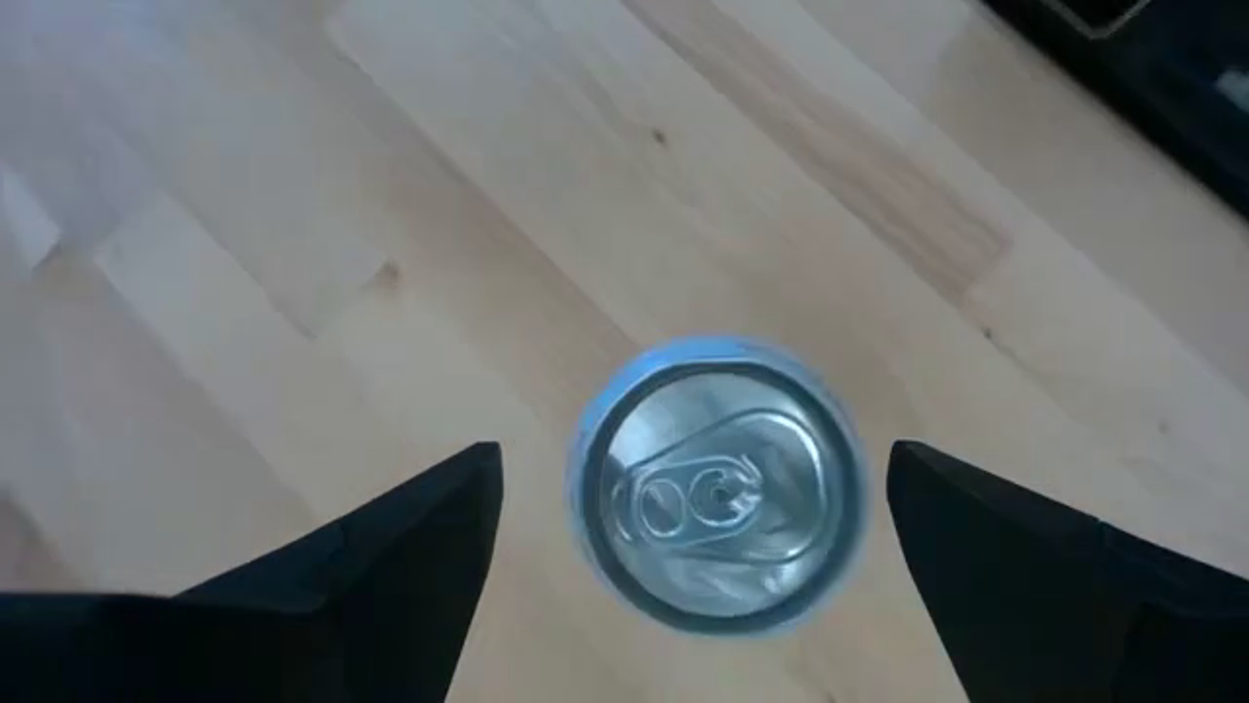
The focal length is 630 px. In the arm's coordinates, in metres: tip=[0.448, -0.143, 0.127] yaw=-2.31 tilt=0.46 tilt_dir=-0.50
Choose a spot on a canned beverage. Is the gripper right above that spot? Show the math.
Canned beverage: pixel (717, 487)
Spot straight below the gripper: (690, 464)
Offset right in the image ≈ 0.004 m
Offset up in the image ≈ -0.004 m
Image right, in the arm's axes = (cos(yaw), sin(yaw)) = (cos(-2.31), sin(-2.31)) = (-0.674, -0.739)
Image up, in the arm's axes = (-sin(yaw), cos(yaw)) = (0.739, -0.674)
Move = offset right · image right + offset up · image up = 0.004 · (-0.674, -0.739) + (-0.004) · (0.739, -0.674) = (-0.006, 0.000) m
New position = tip + move = (0.448, -0.143) + (-0.006, 0.000) = (0.442, -0.143) m
Distance to move = √((-0.006)² + 0.000²) = 0.006 m
Lined up (within 0.02 m)? 0.006 < 0.02, so yes
